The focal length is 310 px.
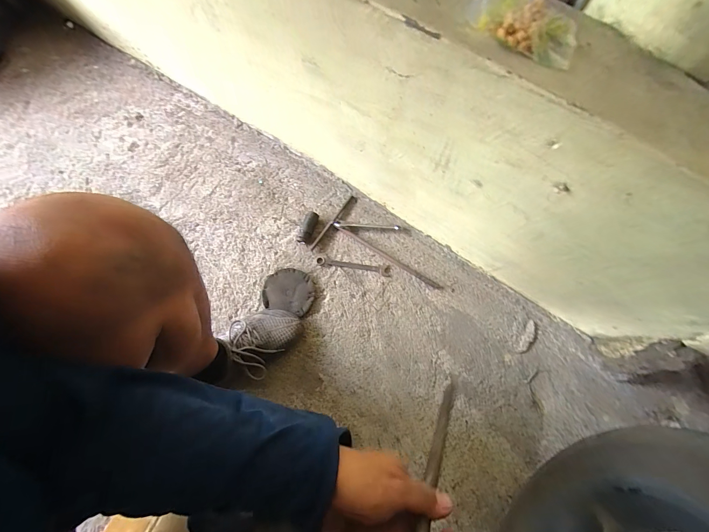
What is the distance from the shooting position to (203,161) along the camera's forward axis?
2.671 ft

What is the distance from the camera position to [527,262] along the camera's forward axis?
0.598 m

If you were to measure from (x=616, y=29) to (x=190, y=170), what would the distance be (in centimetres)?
85.4

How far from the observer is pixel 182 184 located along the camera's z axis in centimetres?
79.6

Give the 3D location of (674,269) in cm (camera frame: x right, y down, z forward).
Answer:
(42.3, 0.5, 40.9)

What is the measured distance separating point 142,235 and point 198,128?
0.732 meters

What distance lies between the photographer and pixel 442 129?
452 mm

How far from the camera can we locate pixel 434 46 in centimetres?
35.6

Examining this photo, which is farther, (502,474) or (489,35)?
(502,474)

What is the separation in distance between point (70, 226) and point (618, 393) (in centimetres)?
94.8

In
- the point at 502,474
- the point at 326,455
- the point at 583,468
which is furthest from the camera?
the point at 502,474

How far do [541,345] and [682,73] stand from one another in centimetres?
53.6

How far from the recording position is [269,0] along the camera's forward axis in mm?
438

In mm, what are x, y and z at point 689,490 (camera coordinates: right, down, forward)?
(362, 242, 333)

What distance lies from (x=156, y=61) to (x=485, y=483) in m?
1.279

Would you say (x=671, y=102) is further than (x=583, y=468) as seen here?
No

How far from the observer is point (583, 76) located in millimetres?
325

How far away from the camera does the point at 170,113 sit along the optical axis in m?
0.853

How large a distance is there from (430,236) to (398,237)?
75 millimetres

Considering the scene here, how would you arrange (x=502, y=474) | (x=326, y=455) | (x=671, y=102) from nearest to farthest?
(x=326, y=455) → (x=671, y=102) → (x=502, y=474)

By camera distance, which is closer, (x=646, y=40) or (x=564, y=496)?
(x=646, y=40)

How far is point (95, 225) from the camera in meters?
0.221

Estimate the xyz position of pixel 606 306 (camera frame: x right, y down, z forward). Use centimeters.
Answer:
(45.5, 7.2, 55.8)
